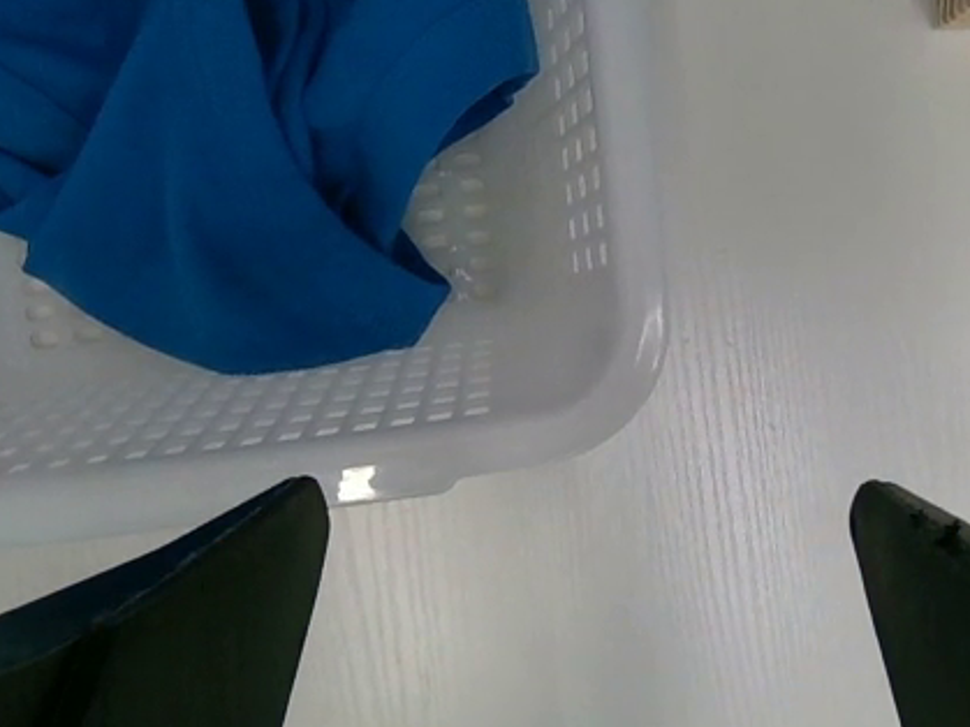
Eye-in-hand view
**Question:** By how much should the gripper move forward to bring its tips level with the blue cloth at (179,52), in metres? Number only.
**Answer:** 0.162

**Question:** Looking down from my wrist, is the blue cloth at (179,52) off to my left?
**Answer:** yes

